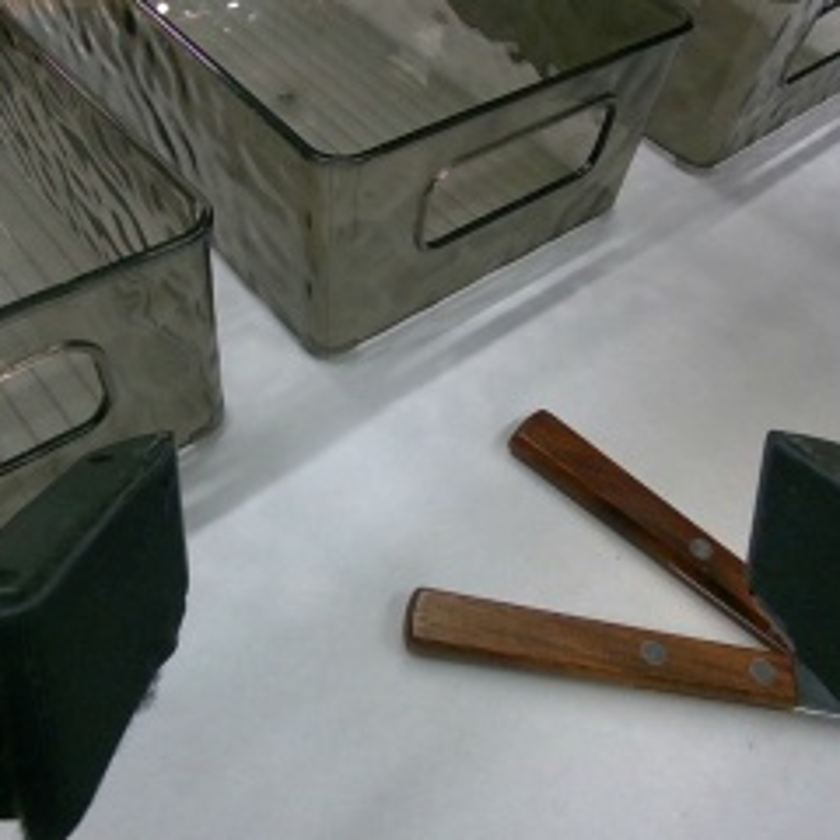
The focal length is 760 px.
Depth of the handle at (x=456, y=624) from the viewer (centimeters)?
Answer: 18.6
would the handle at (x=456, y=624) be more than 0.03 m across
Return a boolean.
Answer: false
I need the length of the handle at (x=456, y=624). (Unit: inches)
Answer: 3.8
